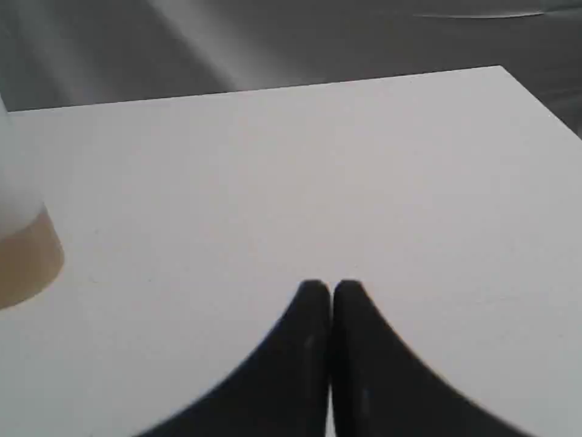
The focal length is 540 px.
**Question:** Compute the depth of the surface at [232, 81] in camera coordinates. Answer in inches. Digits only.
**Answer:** 45

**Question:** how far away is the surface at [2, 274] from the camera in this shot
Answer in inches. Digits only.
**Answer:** 15

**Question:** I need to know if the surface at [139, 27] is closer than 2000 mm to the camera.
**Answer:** yes

